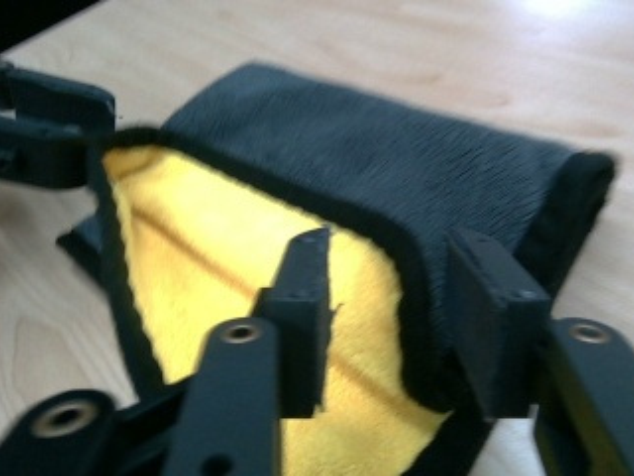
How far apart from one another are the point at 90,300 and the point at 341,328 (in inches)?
4.76

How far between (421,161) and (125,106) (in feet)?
0.73

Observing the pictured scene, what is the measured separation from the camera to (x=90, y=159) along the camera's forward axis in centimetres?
17.7

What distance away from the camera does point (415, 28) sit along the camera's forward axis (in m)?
0.27

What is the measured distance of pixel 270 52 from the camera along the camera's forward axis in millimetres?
293

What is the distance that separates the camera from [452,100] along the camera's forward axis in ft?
0.70

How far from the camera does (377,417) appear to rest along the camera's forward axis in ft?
0.39

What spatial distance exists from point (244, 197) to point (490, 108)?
0.13m

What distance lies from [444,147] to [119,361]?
146mm

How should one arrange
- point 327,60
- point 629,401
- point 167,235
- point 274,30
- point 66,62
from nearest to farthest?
point 629,401
point 167,235
point 327,60
point 274,30
point 66,62

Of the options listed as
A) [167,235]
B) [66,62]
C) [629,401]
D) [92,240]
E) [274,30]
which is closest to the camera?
[629,401]

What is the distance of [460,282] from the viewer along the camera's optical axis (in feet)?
0.27

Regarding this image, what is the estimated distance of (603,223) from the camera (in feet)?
0.49

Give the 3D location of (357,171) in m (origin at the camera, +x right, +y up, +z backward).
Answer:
(0.016, 0.026, -0.170)

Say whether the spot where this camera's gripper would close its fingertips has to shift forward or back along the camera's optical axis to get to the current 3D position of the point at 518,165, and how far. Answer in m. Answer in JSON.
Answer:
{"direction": "forward", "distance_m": 0.023}

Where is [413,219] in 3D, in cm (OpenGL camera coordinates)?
(3.4, 0.7, -14.8)

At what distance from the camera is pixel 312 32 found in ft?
0.97

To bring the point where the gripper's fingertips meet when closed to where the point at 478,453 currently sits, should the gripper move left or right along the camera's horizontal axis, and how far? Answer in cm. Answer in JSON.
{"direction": "right", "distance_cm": 2.1}

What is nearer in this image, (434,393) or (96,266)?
(434,393)

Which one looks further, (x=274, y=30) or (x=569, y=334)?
(x=274, y=30)

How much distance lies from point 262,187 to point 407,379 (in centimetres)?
9.8

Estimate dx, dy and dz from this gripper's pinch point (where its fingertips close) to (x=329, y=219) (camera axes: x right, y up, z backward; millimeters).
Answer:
(-14, 13, -44)

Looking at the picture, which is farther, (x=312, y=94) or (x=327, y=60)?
(x=327, y=60)

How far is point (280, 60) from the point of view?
282 mm

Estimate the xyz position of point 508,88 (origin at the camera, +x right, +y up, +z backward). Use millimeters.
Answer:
(96, 75, -209)

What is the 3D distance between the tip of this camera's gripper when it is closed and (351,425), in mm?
49

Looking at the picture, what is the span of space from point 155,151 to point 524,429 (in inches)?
7.08
